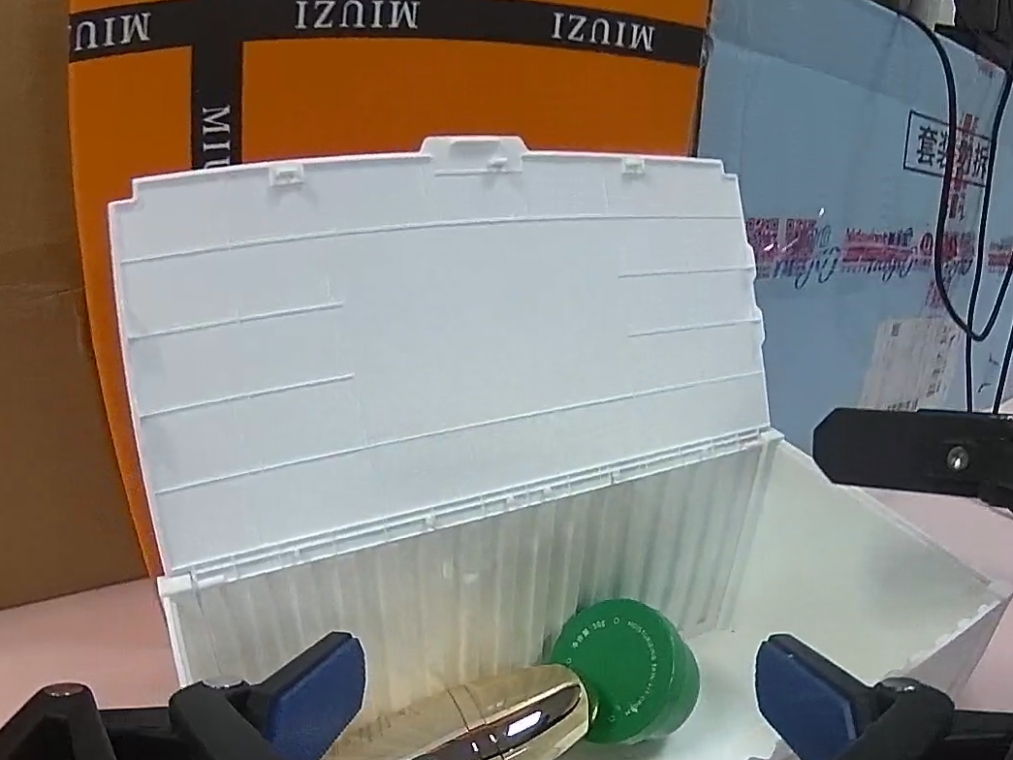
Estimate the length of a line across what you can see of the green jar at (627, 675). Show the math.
True size: about 5.1 cm
Edges: (594, 603), (658, 740)
Size in the image = sqrt((658 - 594)^2 + (740 - 603)^2) = 151 px
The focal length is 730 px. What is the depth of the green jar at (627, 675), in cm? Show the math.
Distance = focal length * true size / size in the image = 730 * 5.1 / 151 = 24.7 cm
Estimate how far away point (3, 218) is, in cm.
18.8
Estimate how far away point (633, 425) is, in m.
0.230
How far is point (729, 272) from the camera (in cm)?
24.6
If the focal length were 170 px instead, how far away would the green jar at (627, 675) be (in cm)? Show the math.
Distance = focal length * true size / size in the image = 170 * 5.1 / 151 = 5.7 cm
